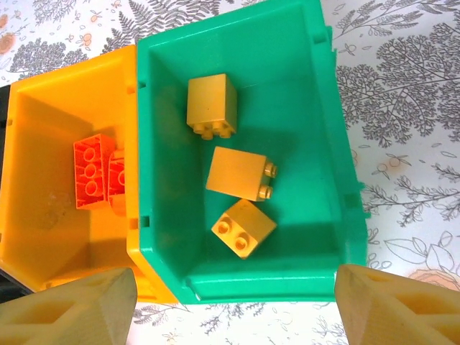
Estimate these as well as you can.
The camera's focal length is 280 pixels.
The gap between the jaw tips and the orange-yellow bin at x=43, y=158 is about 21.5 centimetres.
